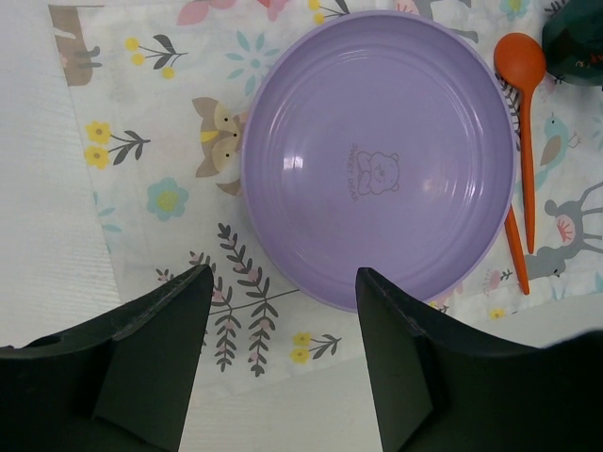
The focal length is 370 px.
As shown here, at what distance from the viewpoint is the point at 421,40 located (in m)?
0.247

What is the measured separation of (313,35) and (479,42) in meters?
0.137

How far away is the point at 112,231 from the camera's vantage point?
0.230 m

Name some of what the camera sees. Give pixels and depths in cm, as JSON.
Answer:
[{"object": "mat", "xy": [141, 141], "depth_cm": 22.6}, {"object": "orange spoon", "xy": [523, 61], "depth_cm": 27.3}, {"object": "thin orange stick", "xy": [513, 250], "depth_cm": 30.0}, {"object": "plate", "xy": [377, 160], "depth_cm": 26.2}]

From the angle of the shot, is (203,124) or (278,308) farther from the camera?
(278,308)

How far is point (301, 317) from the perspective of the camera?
0.871ft

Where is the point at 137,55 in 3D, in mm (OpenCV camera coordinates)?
(-96, -106, 219)

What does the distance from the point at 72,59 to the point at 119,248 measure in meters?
0.114

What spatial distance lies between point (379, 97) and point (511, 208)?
0.143 meters

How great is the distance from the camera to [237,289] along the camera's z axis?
25.2 cm

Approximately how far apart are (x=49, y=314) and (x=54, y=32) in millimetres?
168

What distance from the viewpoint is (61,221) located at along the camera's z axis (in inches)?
8.75

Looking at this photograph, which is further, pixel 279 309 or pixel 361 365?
pixel 361 365

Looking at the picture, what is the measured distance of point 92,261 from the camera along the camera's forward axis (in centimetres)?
22.9

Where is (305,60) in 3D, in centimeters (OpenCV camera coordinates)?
(0.6, -10.9, 23.3)

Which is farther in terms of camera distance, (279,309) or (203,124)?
(279,309)

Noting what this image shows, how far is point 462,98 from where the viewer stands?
0.266m

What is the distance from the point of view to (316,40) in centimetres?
22.5
